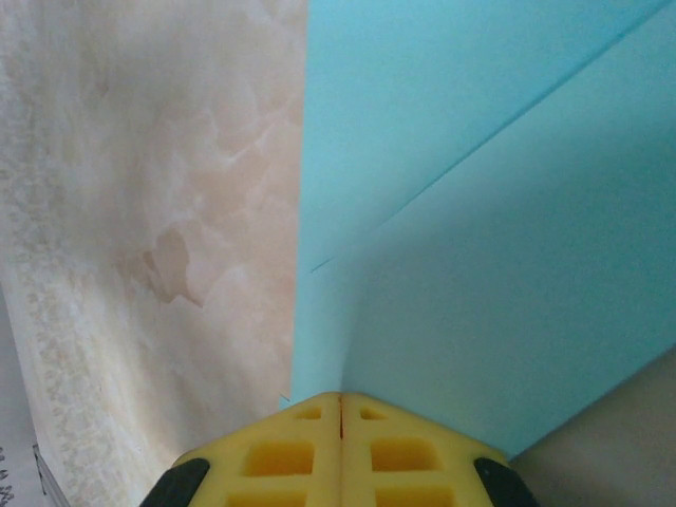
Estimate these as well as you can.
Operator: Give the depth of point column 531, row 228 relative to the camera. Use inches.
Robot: About 2.4 in.
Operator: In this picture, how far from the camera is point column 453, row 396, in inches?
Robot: About 2.9 in.
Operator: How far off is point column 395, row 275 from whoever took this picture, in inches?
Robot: About 3.1 in.
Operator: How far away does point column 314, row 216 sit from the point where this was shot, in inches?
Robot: About 3.5 in.
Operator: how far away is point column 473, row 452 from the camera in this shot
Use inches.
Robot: About 2.6 in.
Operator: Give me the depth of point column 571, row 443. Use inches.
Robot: About 2.4 in.
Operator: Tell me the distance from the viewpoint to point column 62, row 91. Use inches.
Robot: About 7.8 in.
